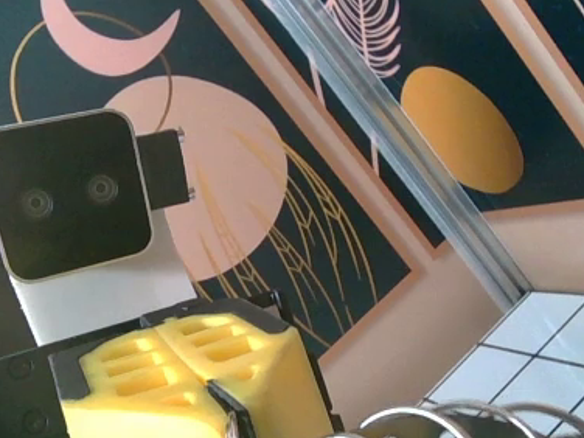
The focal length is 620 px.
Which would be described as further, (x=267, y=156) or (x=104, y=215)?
(x=267, y=156)

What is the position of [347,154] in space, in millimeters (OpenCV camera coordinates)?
(70, -82, 820)

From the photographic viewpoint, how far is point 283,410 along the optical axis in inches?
4.19

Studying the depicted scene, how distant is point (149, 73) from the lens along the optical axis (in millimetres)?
747

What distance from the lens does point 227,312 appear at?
6.11 inches

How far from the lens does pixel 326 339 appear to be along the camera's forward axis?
31.28 inches

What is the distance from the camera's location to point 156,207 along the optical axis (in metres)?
0.18

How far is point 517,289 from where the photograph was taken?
852 mm

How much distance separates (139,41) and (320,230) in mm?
324

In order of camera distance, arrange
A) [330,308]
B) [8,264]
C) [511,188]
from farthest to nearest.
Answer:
1. [330,308]
2. [511,188]
3. [8,264]

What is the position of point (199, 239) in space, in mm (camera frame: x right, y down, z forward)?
(-115, 26, 753)

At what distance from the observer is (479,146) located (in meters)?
0.74

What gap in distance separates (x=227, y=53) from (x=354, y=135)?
194 mm

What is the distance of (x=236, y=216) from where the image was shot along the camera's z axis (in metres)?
0.77

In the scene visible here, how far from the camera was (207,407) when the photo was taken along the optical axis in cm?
10.0

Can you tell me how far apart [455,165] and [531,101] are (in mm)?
181

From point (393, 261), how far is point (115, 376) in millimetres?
728

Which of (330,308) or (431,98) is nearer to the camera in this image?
(431,98)

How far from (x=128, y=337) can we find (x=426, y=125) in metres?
0.69

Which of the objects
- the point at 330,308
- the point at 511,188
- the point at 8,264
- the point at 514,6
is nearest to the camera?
the point at 8,264

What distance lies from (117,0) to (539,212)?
554 mm

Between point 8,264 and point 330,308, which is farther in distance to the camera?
point 330,308

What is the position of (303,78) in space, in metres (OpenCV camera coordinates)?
(0.013, -0.178, 0.808)
